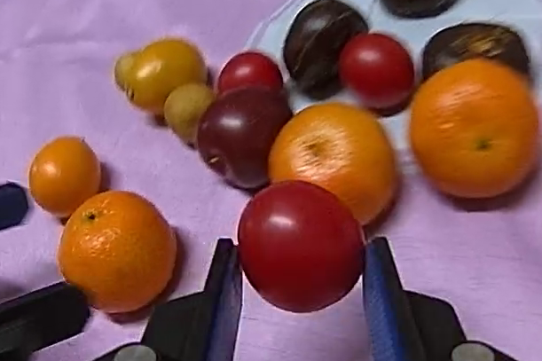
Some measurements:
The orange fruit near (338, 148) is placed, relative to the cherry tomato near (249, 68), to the right in this shot.
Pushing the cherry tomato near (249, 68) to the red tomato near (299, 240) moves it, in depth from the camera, closer
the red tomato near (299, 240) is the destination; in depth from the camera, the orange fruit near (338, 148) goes closer
